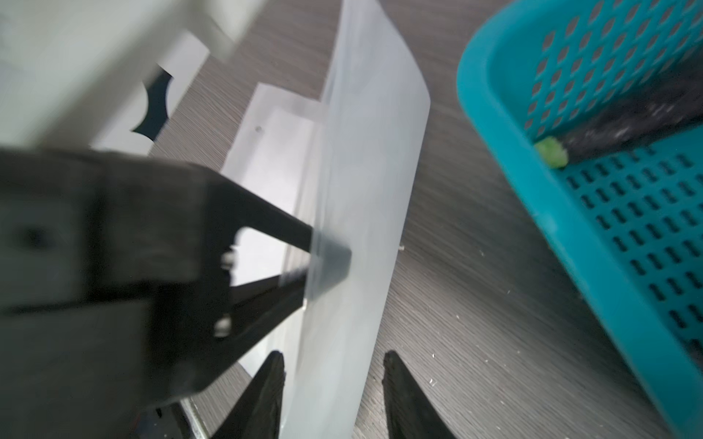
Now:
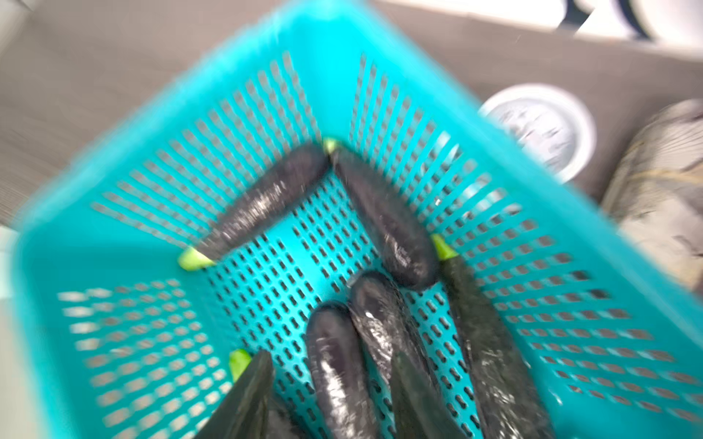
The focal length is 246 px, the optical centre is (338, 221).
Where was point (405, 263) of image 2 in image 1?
out of view
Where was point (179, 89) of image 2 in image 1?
out of view
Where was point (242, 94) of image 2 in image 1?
out of view
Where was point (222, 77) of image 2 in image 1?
out of view
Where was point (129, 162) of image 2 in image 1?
out of view
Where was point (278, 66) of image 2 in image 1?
out of view
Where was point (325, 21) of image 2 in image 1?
out of view
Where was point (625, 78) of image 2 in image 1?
out of view
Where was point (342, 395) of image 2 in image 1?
out of view
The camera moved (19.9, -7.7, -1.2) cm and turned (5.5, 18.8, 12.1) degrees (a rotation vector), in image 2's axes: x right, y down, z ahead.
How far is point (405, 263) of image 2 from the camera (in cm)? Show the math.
In image 1: out of view, so can't triangulate
Depth by eye ≈ 17.9 cm
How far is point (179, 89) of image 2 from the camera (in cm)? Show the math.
In image 1: out of view, so can't triangulate
Depth by eye ≈ 15.4 cm
